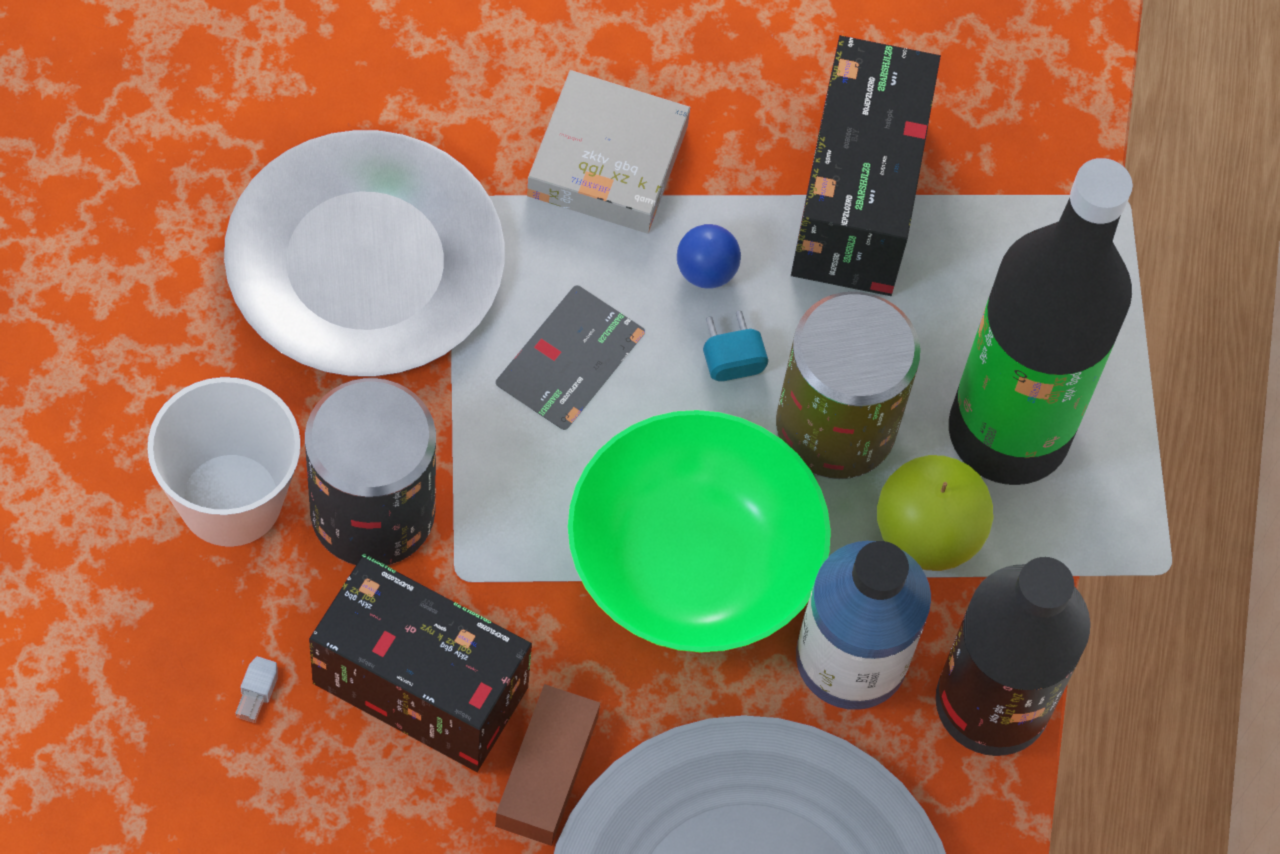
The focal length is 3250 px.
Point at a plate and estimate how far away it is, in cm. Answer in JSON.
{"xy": [364, 253], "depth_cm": 200.2}
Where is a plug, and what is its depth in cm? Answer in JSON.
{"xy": [734, 352], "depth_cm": 196.8}
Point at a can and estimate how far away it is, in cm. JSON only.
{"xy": [847, 383], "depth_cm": 186.5}
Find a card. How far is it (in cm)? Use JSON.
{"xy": [570, 357], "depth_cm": 198.4}
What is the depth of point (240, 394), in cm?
188.8
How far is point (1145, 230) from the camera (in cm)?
294.8
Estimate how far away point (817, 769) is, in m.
1.87
